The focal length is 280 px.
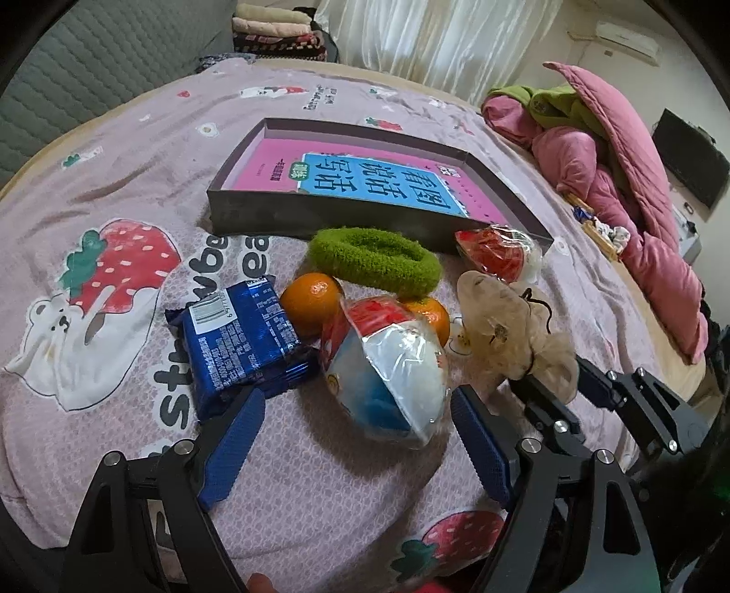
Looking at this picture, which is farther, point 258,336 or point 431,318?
point 431,318

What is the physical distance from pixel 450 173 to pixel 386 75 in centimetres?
130.4

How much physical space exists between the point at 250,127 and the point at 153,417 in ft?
1.259

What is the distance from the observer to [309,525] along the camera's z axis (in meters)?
0.096

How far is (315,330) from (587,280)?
0.354m

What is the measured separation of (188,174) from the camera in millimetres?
225

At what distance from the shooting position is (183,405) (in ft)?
0.360

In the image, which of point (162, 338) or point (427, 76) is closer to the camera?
point (162, 338)

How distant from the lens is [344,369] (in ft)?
0.348

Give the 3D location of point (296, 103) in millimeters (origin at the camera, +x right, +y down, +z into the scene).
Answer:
(-124, -406, 425)

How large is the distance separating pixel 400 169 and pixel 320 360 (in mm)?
272

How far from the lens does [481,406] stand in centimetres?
9.4

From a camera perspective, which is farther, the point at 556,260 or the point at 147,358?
the point at 556,260

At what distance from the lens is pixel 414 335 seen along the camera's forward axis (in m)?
0.109

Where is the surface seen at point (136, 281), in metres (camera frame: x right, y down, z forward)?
(-0.140, -0.020, 0.135)

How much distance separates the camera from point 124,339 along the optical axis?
0.113 meters

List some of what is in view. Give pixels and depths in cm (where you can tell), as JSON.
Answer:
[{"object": "green scrunchie", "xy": [374, 260], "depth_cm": 14.1}, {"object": "bed", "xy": [114, 151]}, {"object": "grey box", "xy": [320, 219], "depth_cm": 18.4}, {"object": "wrapped egg-shaped toy", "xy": [388, 365], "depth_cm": 10.0}, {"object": "blue snack packet", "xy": [237, 338], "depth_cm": 11.8}]

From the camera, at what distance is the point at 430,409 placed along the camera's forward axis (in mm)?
101
